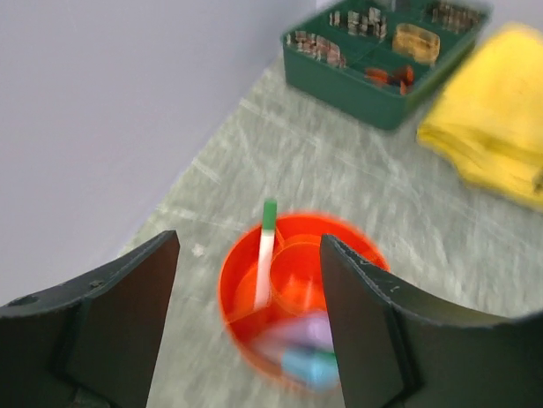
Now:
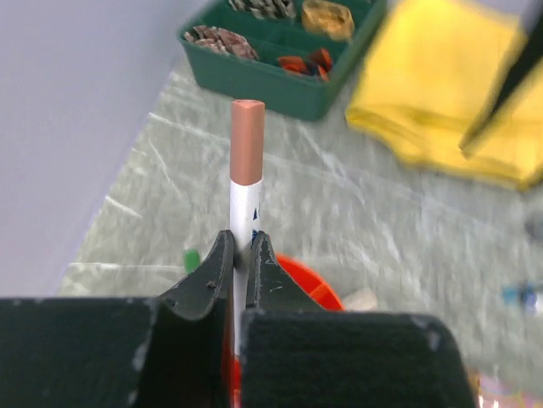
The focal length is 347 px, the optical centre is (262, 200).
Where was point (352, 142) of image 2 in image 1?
[418, 155]
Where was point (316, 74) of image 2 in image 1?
[398, 87]
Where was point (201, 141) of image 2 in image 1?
[281, 132]
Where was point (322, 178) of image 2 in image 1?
[384, 180]
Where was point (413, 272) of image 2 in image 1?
[457, 276]
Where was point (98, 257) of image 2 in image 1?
[179, 206]
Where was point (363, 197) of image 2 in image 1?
[420, 203]
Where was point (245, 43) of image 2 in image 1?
[337, 52]
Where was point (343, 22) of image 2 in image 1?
[429, 48]
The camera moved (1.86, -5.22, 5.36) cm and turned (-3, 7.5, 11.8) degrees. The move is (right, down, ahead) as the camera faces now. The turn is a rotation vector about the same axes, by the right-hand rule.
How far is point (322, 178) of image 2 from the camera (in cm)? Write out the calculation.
Match in image 1: (384, 180)
Lens distortion: small
Corrected for the turn = (384, 180) rotated by (3, -7.5, -11.8) degrees = (328, 144)
Shift in y = 144 - 178 = -34 px
Pixels from centre = 144 - 200 = -56 px
Depth = (focal length × move down - pixels from centre × move ahead) / shift = (347 × (-5.22) - (-56) × 5.36) / (-34) = (-1811.34 - (-300.16)) / (-34) = -1511.18 / (-34) = 44.4 cm
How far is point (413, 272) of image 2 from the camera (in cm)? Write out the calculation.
Match in image 1: (457, 276)
Lens distortion: small
Corrected for the turn = (457, 276) rotated by (3, -7.5, -11.8) degrees = (409, 219)
Shift in y = 219 - 272 = -53 px
Pixels from centre = 219 - 200 = 19 px
Depth = (focal length × move down - pixels from centre × move ahead) / shift = (347 × (-5.22) - 19 × 5.36) / (-53) = (-1811.34 - 101.84) / (-53) = -1913.18 / (-53) = 36.1 cm
